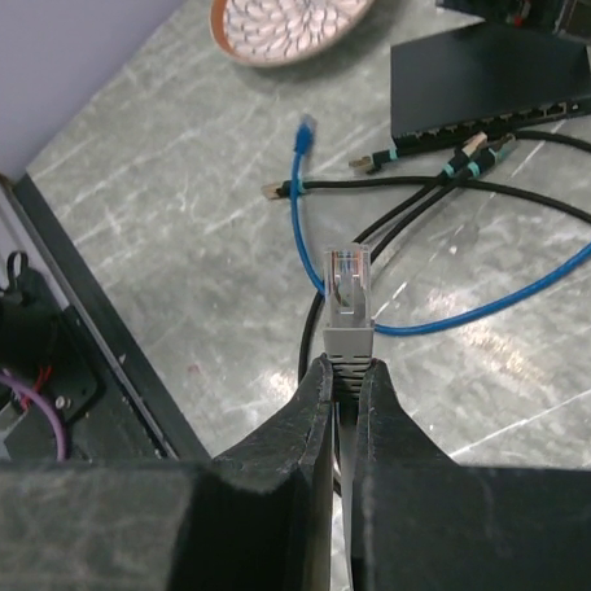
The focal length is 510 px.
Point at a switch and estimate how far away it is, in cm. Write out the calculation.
Location: (489, 71)
Edge pixels: (392, 98), (588, 60)
Size in pixels = sqrt((588 - 392)^2 + (98 - 60)^2) = 200 px
Physical size ≈ 15.6 cm
Depth = focal length * physical size / size in pixels = 510 * 15.6 / 200 = 39.8 cm
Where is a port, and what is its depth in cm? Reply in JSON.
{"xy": [495, 123], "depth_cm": 40.3}
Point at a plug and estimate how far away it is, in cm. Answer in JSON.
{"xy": [349, 305], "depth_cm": 13.2}
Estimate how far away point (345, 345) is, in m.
0.13
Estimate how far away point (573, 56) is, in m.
0.39
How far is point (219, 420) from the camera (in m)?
0.42
